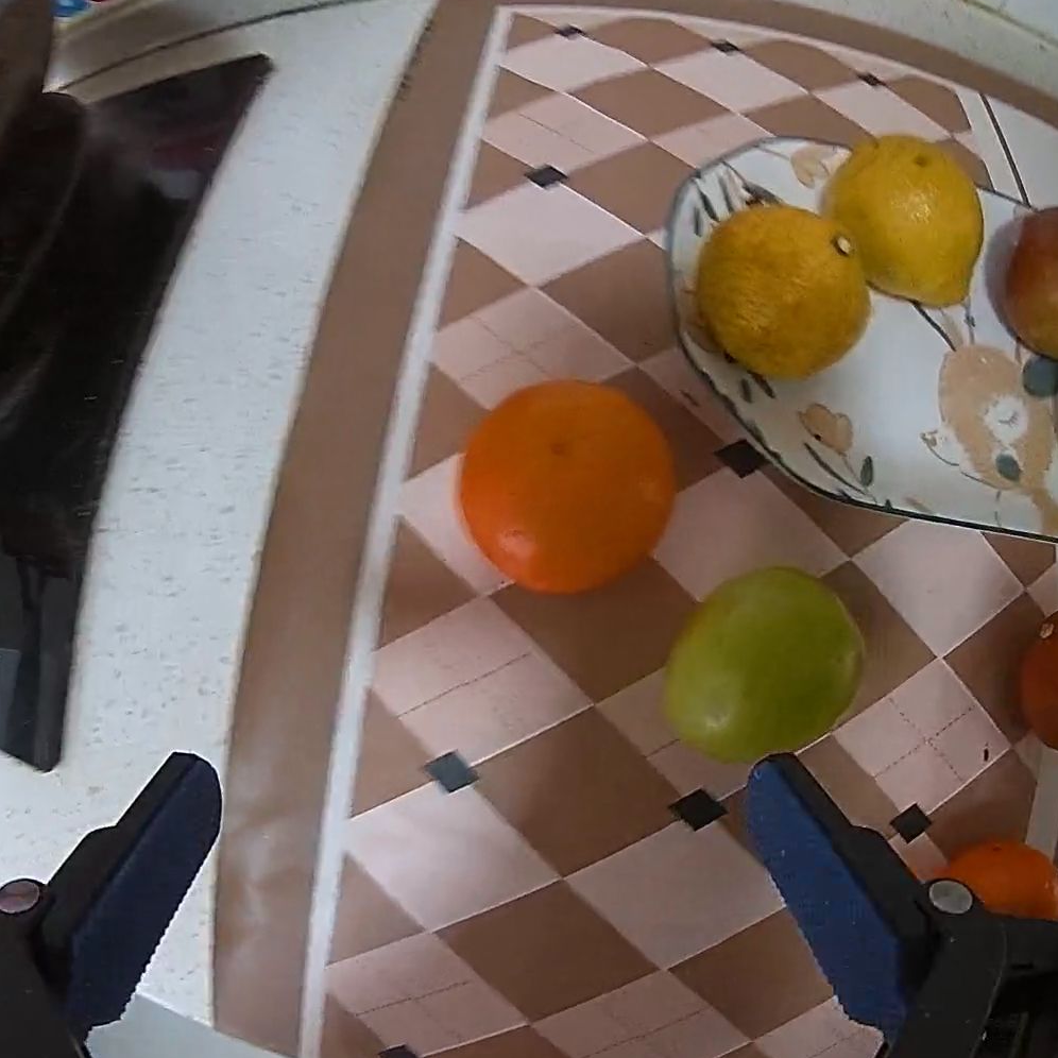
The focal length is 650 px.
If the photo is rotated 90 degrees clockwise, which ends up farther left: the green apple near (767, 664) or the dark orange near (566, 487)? the green apple
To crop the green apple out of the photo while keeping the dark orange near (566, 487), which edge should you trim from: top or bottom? bottom
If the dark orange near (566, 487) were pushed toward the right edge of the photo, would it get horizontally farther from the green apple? no
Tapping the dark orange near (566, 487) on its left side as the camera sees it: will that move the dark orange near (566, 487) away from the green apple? no
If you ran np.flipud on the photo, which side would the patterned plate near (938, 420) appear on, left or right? right
